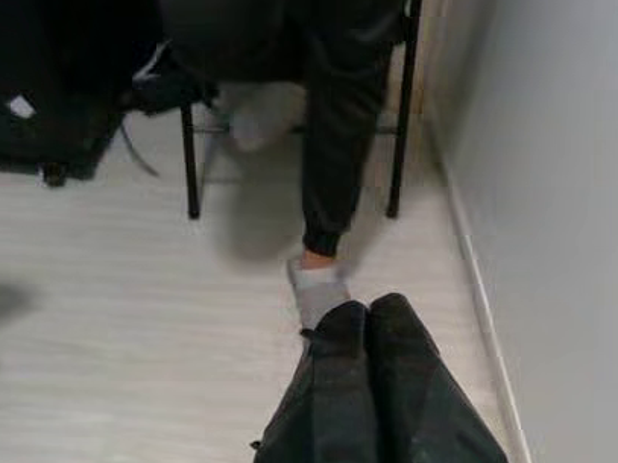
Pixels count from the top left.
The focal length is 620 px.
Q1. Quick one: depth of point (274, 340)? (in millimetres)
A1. ~1036 millimeters

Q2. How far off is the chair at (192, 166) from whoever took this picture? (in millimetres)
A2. ~1203 millimeters

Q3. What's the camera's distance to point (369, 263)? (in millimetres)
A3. ~1179 millimeters

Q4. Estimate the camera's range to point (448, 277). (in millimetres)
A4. ~1159 millimeters

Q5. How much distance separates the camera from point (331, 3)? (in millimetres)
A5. ~806 millimeters

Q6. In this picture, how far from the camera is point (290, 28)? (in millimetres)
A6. ~856 millimeters

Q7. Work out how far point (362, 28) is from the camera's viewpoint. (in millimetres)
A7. ~821 millimeters

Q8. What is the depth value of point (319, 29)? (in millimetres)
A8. ~839 millimeters

